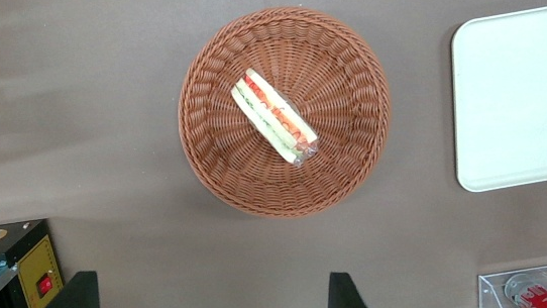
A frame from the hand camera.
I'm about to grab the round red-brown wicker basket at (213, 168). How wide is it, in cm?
29.1 centimeters.
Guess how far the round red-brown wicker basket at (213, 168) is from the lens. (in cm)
57.8 centimeters.
